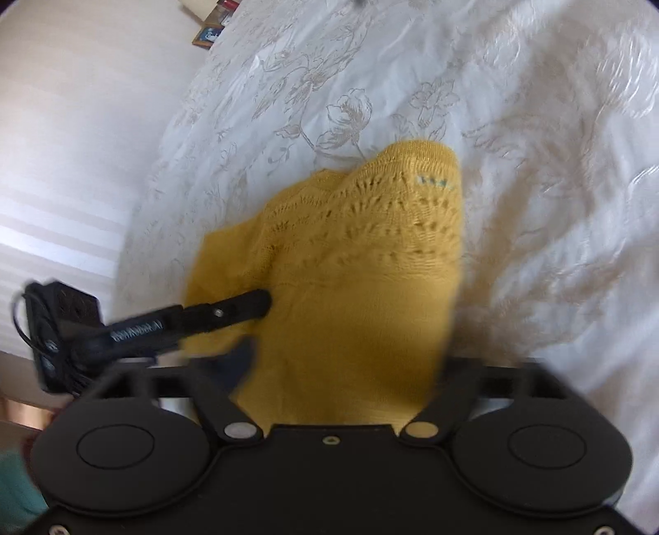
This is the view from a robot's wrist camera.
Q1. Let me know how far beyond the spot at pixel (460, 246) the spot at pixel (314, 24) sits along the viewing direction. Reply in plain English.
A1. 19 centimetres behind.

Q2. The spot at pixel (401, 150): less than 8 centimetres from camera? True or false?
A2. false

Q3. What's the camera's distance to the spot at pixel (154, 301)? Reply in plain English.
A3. Close to 42 centimetres.

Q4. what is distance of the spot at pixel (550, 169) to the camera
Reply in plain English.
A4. About 10 centimetres from the camera.

